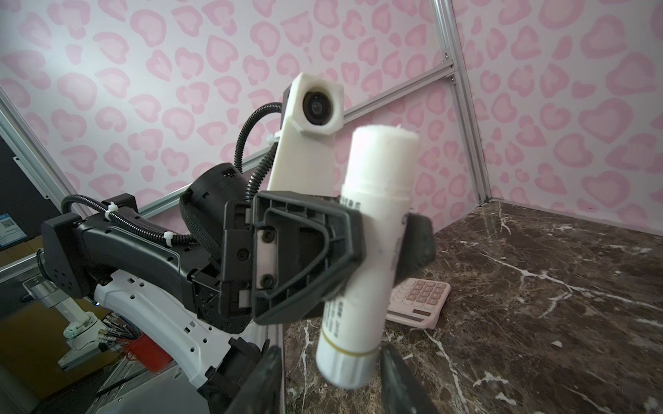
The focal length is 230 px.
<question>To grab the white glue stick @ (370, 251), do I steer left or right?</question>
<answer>right</answer>
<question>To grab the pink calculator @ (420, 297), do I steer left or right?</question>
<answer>right</answer>
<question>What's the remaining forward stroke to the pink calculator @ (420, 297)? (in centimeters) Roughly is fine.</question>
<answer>28 cm</answer>
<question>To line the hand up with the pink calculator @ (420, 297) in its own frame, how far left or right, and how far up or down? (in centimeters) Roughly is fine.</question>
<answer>19 cm to the right and 28 cm down</answer>
